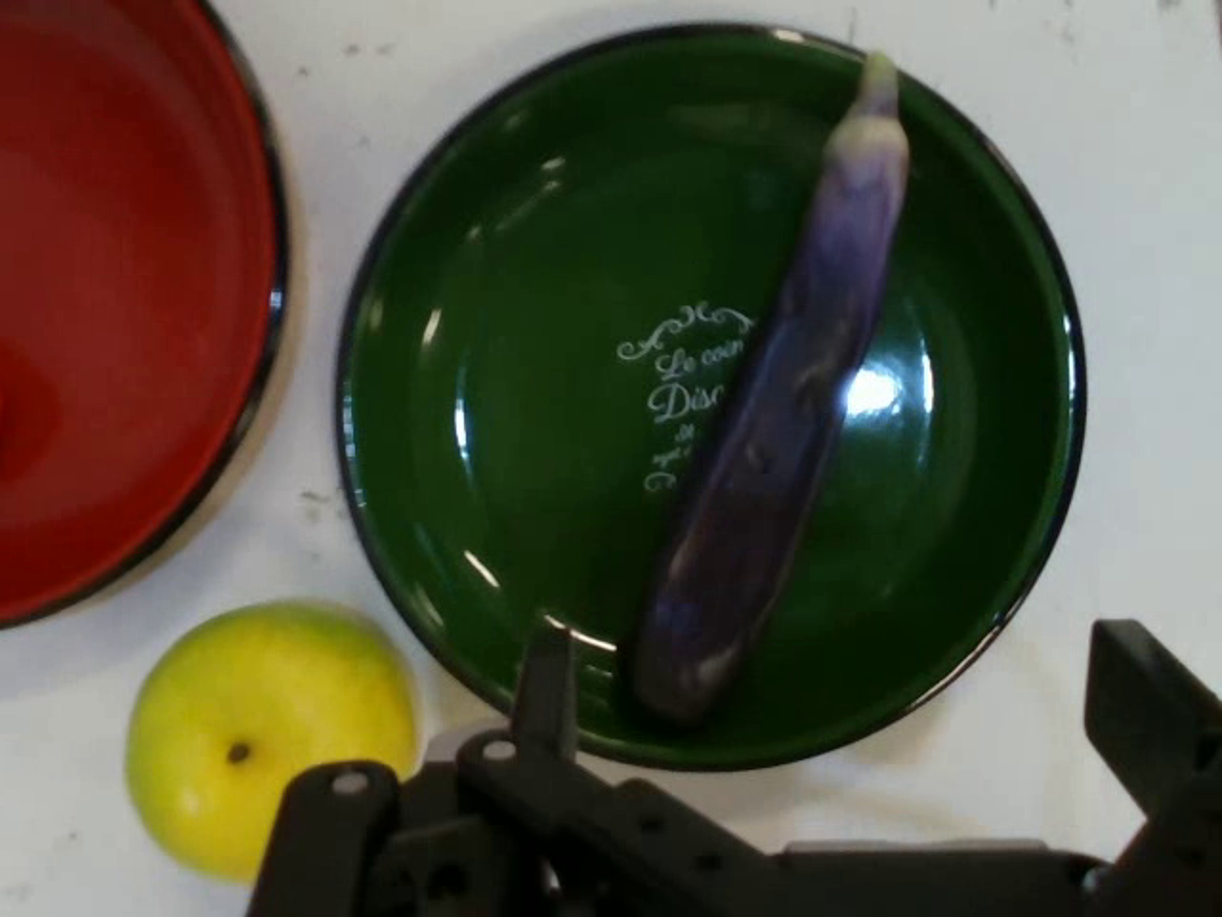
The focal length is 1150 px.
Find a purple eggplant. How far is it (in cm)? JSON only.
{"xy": [774, 423], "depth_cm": 33.8}
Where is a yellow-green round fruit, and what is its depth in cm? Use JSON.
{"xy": [270, 730], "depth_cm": 32.7}
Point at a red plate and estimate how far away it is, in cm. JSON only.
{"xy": [115, 287], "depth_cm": 39.6}
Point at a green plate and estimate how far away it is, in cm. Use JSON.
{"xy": [518, 402], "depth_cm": 38.3}
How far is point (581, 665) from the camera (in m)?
0.372
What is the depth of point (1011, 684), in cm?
36.5
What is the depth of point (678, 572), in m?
0.342
